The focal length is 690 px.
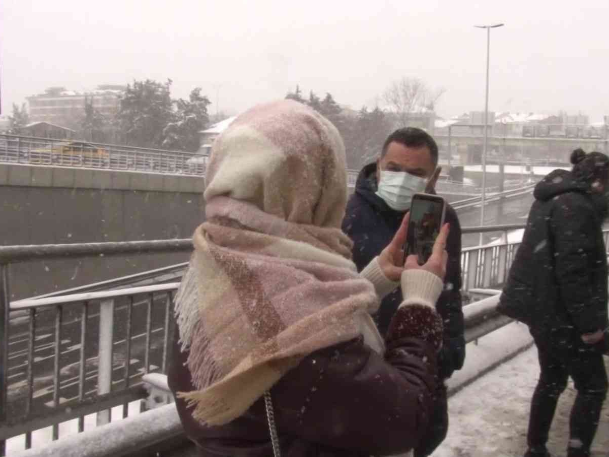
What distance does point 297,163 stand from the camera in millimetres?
1573

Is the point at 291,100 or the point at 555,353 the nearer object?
the point at 291,100

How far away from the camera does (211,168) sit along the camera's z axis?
5.52 ft

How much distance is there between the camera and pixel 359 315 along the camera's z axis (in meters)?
1.64

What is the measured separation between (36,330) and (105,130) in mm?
46278

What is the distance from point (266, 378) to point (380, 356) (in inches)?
13.1

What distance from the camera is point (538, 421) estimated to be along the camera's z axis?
4.27 m

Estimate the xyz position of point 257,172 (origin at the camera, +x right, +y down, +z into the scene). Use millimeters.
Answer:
(-105, -125, 1554)

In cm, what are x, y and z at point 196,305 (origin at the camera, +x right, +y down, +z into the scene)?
(-26, 18, 165)

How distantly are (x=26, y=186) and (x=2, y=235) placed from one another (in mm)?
1994

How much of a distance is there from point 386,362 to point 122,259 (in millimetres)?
25276

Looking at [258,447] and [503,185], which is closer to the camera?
[258,447]

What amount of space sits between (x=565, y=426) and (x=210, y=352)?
4.14 meters

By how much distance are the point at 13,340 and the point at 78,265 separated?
21.2 meters

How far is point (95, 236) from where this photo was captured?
28.9 m

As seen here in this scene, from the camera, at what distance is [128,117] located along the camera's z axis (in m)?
46.7

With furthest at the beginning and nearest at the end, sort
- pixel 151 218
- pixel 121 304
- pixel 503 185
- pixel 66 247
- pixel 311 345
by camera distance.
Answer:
pixel 503 185, pixel 151 218, pixel 121 304, pixel 66 247, pixel 311 345

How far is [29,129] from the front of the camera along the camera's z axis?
49390mm

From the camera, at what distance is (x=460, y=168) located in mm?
32699

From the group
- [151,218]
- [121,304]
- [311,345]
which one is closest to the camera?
[311,345]

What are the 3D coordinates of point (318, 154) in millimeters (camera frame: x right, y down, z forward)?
(34, -173, 1613)

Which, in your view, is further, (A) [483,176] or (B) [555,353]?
(A) [483,176]

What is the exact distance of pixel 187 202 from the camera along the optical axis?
31.7 m
